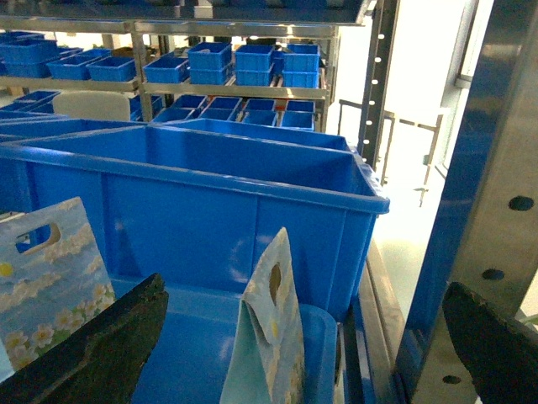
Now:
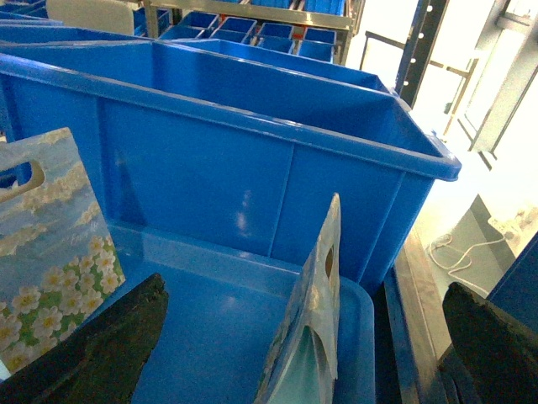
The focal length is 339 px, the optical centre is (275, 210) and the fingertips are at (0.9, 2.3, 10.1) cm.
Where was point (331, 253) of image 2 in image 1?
[278, 269]
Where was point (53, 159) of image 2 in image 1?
[67, 221]
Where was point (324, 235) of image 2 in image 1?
[269, 253]
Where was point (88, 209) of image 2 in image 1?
[93, 261]
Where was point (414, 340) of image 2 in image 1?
[373, 354]
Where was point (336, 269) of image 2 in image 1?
[290, 287]
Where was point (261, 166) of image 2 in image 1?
[234, 216]
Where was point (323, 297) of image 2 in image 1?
[260, 288]
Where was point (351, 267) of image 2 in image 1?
[320, 297]
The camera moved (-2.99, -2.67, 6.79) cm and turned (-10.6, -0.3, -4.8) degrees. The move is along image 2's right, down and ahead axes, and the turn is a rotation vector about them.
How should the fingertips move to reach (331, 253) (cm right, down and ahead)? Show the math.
Same point in image 1: (278, 269)
Lens distortion: small
Without the rotation = (278, 269) rotated by (10.6, 0.3, 4.8) degrees = (277, 206)
Disparity in x = 277 - 331 = -54 px
Pixels from centre = 277 - 275 = 2 px
Depth = (focal length × move right - pixels from centre × move ahead) / disparity = (339 × (-2.99) - 2 × 6.79) / (-54) = (-1013.61 - 13.58) / (-54) = -1027.19 / (-54) = 19.0 cm
Right of the camera = (x - centre x) × depth / focal length = (331 - 275) × 19.0 / 339 = 3.1 cm
Down from the camera = (y - centre y) × depth / focal length = (253 - 210) × 19.0 / 339 = 2.4 cm
Offset = (right, down, depth) - fingertips = (3.1, 2.4, 19.0) - (0.9, 2.3, 10.1) = (2.2, 0.1, 8.9) cm
Between the fingers? no
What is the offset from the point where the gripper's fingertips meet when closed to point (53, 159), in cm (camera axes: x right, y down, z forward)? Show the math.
Same point in image 1: (67, 221)
Lens distortion: small, but the parallax is too slight for a reliable depth
Depth ≈ 24.7 cm
Right of the camera ≈ -16.3 cm
Down from the camera ≈ -3.8 cm
Offset = (right, down, depth) - fingertips = (-16.3, -3.8, 24.7) - (0.9, 2.3, 10.1) = (-17.2, -6.1, 14.6) cm
Between the fingers? no
